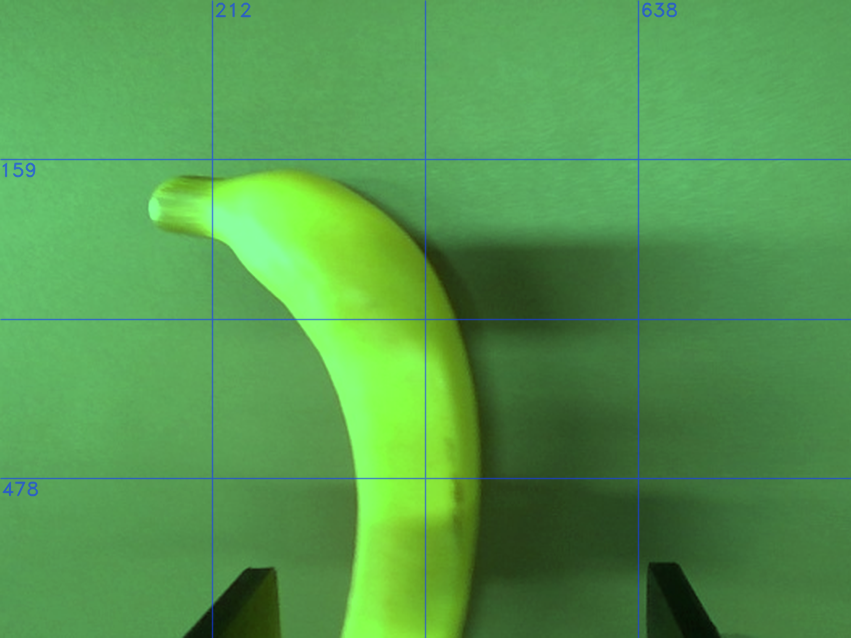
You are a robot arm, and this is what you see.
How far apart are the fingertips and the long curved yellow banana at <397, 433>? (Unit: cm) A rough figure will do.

4

